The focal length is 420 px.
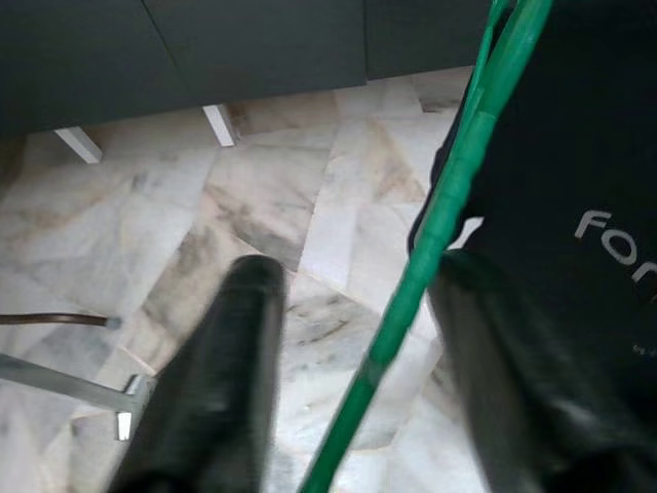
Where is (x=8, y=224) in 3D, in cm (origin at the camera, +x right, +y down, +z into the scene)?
(-88.5, -6.3, 112.9)

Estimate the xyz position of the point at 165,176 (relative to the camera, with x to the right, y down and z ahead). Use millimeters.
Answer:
(-463, -197, 1147)

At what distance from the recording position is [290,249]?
0.985 meters

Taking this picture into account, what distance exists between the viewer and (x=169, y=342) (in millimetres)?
910

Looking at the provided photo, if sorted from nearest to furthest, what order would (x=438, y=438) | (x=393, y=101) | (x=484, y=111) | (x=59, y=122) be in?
(x=484, y=111) → (x=438, y=438) → (x=59, y=122) → (x=393, y=101)

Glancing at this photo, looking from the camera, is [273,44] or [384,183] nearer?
[273,44]

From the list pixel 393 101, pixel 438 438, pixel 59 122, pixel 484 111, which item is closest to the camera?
pixel 484 111

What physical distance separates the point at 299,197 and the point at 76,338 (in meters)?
0.607

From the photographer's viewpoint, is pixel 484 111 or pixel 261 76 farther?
pixel 261 76

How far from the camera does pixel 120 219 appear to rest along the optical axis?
1.092 meters

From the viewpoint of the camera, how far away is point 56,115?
926mm

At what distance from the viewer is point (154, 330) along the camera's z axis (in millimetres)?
929

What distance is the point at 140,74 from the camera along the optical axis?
0.856 metres

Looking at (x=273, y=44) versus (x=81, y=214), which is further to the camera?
(x=81, y=214)

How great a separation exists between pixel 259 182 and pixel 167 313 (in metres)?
0.397

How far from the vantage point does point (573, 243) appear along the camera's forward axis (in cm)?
32.1

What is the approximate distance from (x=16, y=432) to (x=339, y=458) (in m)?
1.074

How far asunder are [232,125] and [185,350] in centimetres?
115.9

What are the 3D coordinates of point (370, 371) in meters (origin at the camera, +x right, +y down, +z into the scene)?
(0.007, 0.024, 0.081)

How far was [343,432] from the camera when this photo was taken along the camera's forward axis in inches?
3.06

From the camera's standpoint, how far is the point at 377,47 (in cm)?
84.3

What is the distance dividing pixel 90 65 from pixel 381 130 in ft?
2.235

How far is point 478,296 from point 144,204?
1168 millimetres
